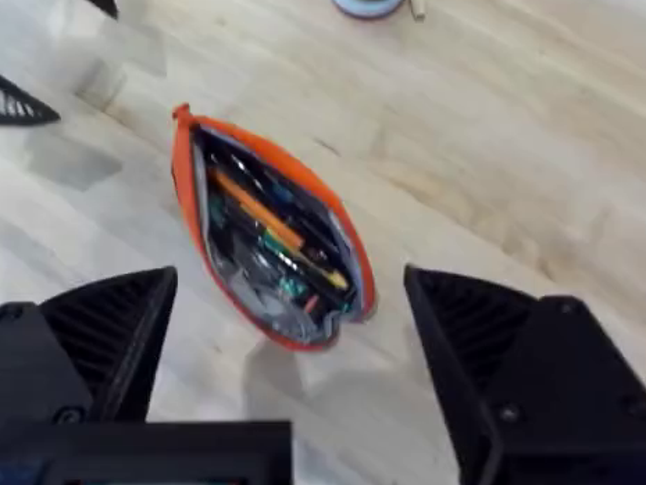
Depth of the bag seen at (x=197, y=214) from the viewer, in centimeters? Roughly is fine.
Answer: 37 cm
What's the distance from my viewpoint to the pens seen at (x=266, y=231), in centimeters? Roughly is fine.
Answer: 42 cm
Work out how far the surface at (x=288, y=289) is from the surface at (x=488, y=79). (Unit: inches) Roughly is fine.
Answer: 11 in
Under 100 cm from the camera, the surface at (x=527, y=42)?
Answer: yes
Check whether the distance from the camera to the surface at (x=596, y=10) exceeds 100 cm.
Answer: no
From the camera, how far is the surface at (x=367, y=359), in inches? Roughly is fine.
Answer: 18 in
